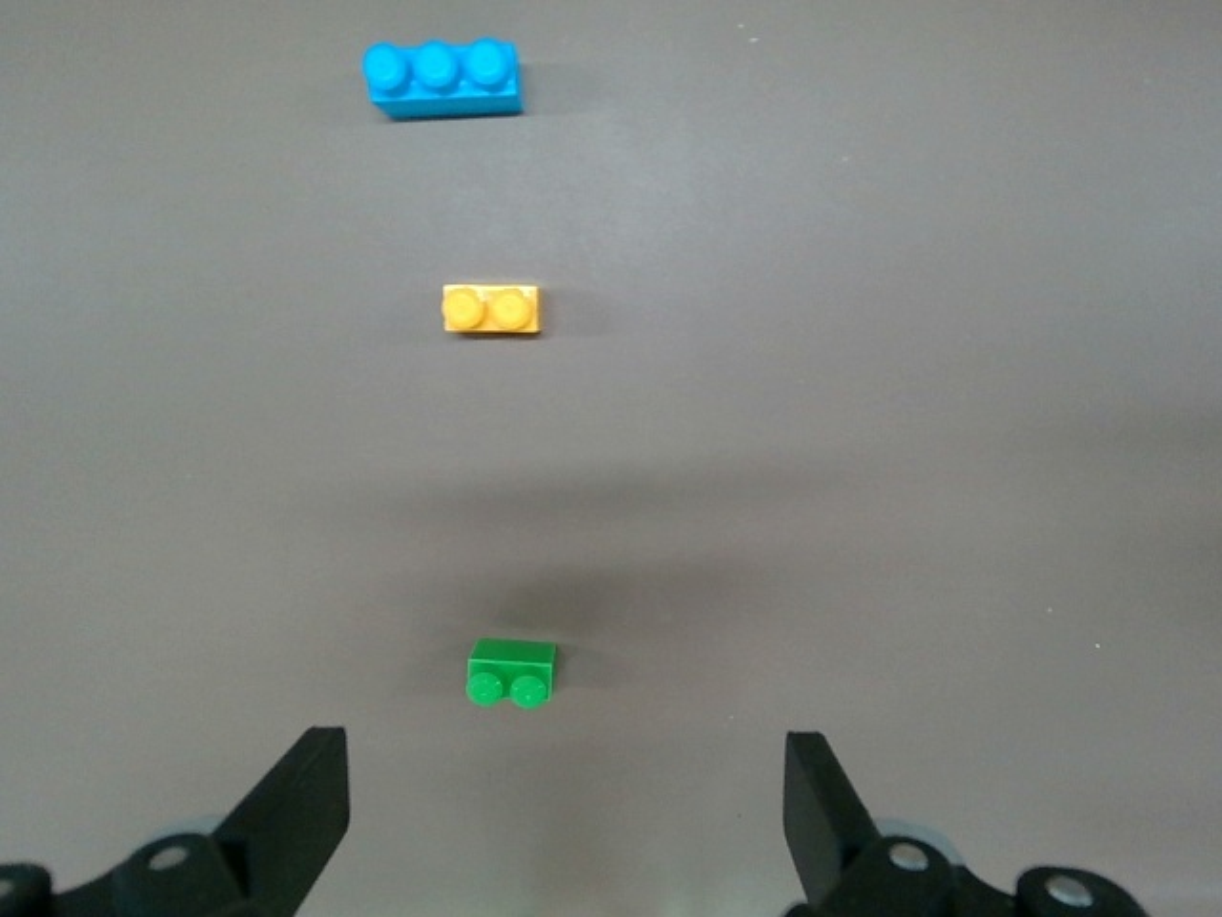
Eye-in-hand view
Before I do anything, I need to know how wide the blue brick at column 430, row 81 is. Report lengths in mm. 47mm
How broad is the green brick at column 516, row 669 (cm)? 4.3cm
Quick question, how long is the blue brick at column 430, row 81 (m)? 0.093m
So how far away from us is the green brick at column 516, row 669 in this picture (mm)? 547mm
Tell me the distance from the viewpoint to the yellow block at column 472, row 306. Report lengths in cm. 49.0cm
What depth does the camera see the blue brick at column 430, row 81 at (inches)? 18.0in
